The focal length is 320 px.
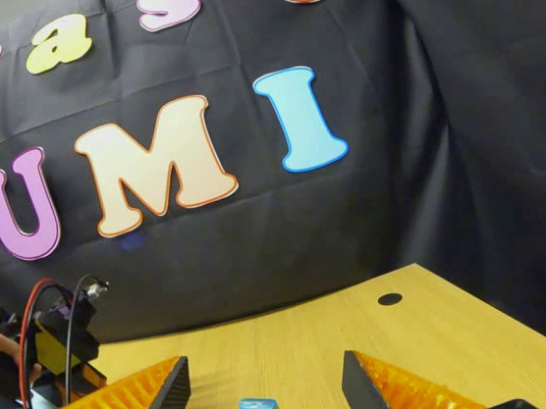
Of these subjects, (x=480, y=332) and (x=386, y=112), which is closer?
(x=480, y=332)

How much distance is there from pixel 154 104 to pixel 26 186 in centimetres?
41.1

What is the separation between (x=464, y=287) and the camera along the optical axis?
30.71 inches

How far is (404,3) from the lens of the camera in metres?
0.706

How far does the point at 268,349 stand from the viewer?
1.838 feet

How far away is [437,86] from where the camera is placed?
0.734 m

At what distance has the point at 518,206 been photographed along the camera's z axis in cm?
59.6

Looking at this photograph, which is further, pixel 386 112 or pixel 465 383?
pixel 386 112

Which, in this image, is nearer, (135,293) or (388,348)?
(388,348)

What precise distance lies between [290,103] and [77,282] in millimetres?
733

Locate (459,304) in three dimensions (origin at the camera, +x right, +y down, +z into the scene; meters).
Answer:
(0.377, 0.220, 0.519)

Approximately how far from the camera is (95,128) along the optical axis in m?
0.660

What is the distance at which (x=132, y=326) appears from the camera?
0.693 m

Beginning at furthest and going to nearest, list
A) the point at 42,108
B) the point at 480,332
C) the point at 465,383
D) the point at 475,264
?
the point at 475,264, the point at 42,108, the point at 480,332, the point at 465,383

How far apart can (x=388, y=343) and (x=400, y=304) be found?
0.472ft

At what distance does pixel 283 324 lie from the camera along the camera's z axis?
2.137 feet

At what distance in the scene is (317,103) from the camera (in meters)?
0.730

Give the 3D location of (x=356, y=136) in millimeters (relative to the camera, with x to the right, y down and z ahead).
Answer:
(206, -190, 735)

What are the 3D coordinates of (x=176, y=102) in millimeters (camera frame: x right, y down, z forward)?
(-229, -282, 694)

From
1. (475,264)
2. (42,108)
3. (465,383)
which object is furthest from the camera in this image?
(475,264)

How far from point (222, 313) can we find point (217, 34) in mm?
819

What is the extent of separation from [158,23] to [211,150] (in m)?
0.482

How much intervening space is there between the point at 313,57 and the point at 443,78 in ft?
1.184
